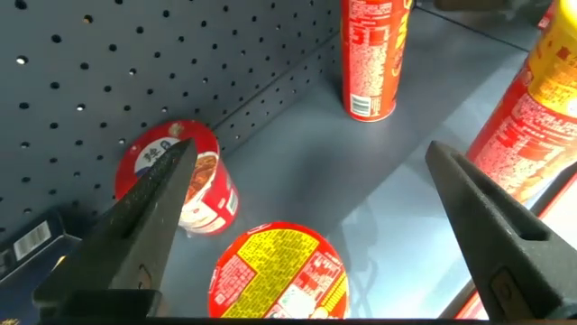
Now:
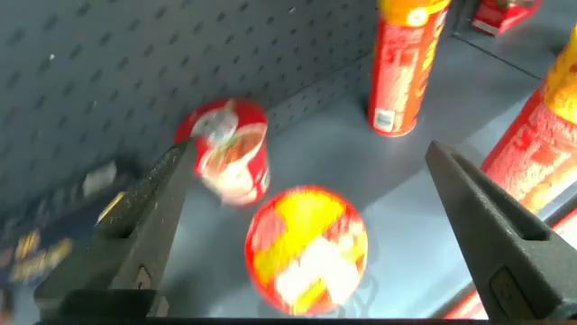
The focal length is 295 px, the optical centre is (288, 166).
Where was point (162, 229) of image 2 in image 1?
on the gripper
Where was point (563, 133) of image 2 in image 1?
[553, 126]
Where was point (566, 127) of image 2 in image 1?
[557, 120]
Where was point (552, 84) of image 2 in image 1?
[536, 72]
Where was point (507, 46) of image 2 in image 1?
[473, 13]
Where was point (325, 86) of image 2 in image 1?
[284, 84]
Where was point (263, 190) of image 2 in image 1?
[232, 214]
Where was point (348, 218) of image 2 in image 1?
[322, 253]
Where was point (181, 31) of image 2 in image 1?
[92, 55]
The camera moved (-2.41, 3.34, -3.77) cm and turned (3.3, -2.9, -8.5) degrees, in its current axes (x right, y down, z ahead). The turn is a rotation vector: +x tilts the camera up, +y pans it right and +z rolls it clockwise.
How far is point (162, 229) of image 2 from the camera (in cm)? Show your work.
In image 1: it moves with the camera, so can't triangulate
Estimated depth: about 9.4 cm
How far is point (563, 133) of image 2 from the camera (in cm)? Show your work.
In image 1: (553, 126)
Lens distortion: small
Corrected for the turn = (553, 126) rotated by (-3.3, 2.9, 8.5) degrees = (583, 184)
Shift in y = 184 - 133 = 51 px
Pixels from centre = 184 - 166 = 18 px
Depth = (focal length * move down - pixels from centre * move ahead) / shift = (295 * 3.34 - 18 * (-3.77)) / 51 = (985.3 - (-67.86)) / 51 = 1053.16 / 51 = 20.7 cm
